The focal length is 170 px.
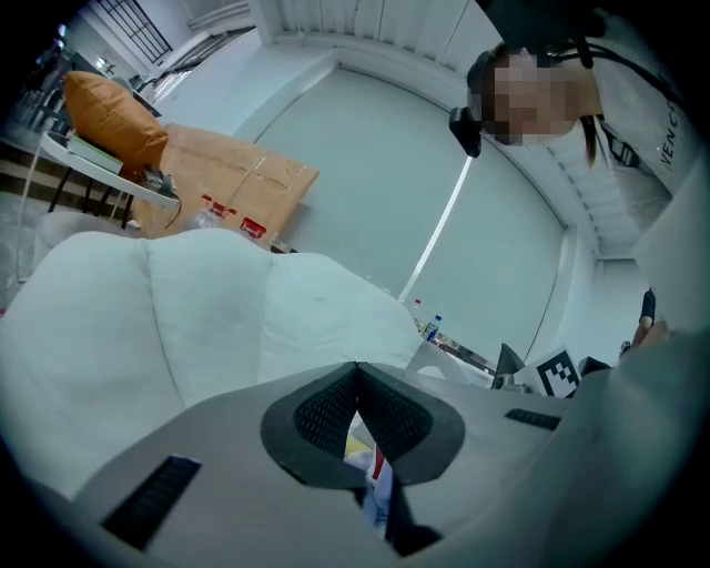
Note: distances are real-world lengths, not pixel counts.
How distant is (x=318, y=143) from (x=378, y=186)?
0.682 metres

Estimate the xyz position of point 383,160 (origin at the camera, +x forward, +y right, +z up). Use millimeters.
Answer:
(1256, 251, 1062)

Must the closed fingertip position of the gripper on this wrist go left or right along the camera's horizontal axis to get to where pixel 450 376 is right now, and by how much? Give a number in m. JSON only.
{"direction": "right", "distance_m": 0.257}

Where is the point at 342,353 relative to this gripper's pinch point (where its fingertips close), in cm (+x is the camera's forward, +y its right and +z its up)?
(26.6, -3.6, -11.4)

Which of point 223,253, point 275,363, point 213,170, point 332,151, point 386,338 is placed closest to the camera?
point 223,253

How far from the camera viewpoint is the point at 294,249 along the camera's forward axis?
1.239 m

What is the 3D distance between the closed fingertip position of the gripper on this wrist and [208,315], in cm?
27.2

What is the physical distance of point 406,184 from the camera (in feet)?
4.178

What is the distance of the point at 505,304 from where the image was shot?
136.8cm

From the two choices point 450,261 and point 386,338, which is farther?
point 450,261

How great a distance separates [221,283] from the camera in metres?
0.252

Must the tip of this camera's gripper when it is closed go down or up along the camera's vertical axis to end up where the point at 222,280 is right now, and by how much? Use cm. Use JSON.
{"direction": "up", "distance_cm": 5.8}

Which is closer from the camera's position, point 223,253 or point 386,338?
point 223,253

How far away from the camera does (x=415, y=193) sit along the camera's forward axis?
50.41 inches

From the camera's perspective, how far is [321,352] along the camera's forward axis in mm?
350

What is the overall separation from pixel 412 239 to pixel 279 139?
152.3cm

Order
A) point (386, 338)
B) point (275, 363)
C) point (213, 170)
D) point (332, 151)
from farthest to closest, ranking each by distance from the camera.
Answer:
1. point (332, 151)
2. point (213, 170)
3. point (386, 338)
4. point (275, 363)

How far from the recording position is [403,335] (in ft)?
1.478

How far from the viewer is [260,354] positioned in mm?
298

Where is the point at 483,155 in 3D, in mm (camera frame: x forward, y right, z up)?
(1309, 1420, 1399)

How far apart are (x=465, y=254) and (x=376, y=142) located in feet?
4.222

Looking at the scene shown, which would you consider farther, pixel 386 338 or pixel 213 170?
pixel 213 170

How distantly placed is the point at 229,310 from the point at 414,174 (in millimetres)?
1608

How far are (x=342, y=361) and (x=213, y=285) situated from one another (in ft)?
1.014

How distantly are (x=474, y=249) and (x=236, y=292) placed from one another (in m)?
1.714

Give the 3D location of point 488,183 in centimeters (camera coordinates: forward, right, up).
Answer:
(132.0, 140.2, 103.5)

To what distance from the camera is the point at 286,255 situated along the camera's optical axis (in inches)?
16.68
